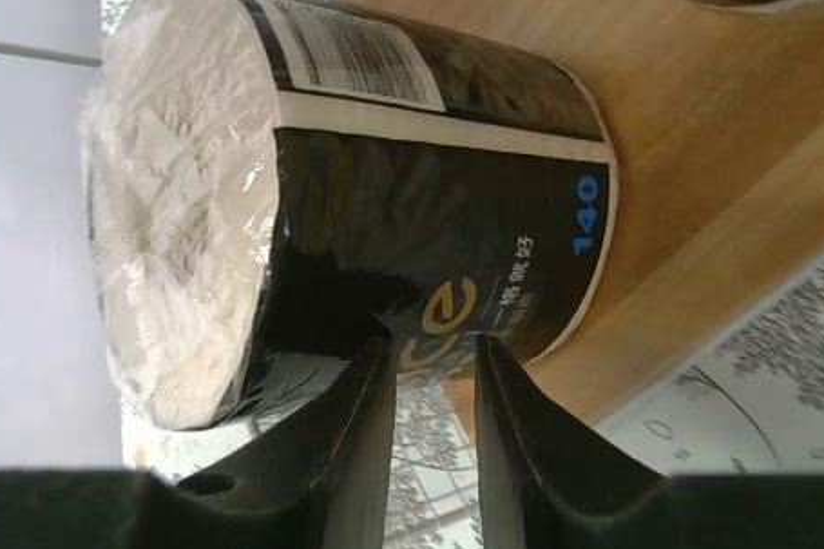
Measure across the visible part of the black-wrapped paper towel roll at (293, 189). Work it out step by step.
Actual span ≈ 13.1 cm
Edge pixels: (92, 201), (614, 170)
Span in the image = √((614 - 92)² + (201 - 170)²) = 523 px
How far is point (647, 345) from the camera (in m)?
0.188
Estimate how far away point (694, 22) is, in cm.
17.3
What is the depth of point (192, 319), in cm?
14.2
